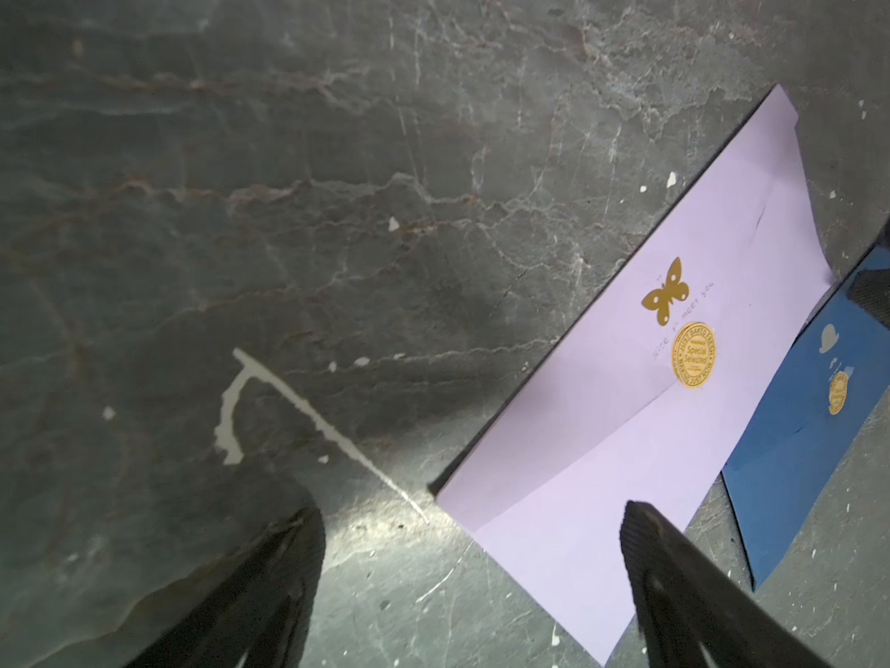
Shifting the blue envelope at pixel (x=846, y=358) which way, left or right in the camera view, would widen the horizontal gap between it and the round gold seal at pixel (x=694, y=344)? Right
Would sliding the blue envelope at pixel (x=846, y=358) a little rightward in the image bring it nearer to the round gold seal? No
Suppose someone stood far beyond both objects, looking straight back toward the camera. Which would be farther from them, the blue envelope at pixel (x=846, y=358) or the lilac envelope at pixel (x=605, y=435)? The lilac envelope
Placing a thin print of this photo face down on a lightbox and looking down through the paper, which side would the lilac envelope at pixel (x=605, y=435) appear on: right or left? Left
